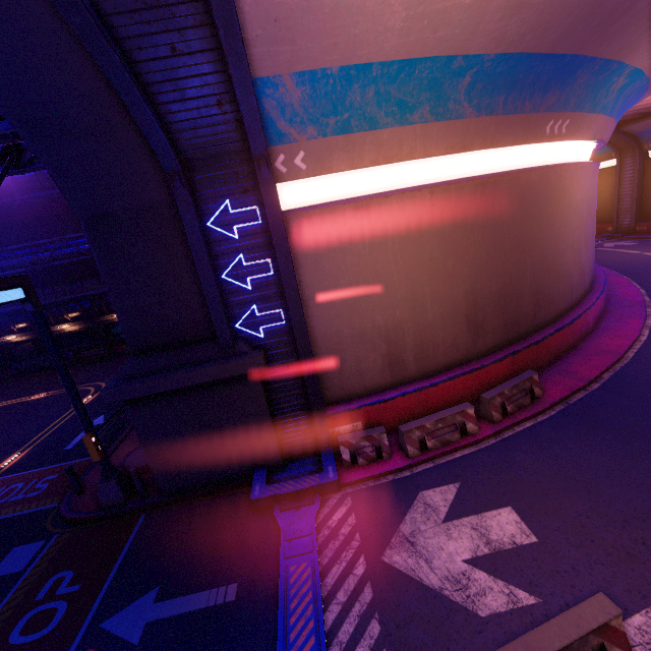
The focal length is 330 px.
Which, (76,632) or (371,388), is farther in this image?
(371,388)

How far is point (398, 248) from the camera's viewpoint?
10273 mm

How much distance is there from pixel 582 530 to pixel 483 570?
7.81 ft

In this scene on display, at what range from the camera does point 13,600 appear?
7902 millimetres

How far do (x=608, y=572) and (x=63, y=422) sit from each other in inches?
880

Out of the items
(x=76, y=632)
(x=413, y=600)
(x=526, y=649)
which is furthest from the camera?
(x=76, y=632)

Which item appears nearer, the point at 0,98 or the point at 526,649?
the point at 526,649

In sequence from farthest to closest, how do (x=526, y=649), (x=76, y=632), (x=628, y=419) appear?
1. (x=628, y=419)
2. (x=76, y=632)
3. (x=526, y=649)

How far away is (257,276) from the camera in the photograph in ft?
29.8

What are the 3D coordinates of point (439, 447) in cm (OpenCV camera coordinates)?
(349, 371, 994)

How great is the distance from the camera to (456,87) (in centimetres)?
862

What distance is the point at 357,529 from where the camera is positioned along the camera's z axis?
7.97m

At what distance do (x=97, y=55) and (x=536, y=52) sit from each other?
33.5ft

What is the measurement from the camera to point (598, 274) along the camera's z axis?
64.8 ft

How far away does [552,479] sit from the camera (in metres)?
8.27

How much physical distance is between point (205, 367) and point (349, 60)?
8.12 metres

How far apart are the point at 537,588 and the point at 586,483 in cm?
325

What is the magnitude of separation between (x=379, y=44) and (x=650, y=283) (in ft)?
78.7

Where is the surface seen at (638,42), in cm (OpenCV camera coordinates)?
(947, -858, 986)

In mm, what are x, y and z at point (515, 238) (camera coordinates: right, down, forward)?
(6962, -3192, 11945)

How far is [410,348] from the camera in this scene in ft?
36.8

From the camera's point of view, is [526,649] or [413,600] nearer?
[526,649]

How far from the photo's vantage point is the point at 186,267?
887 centimetres
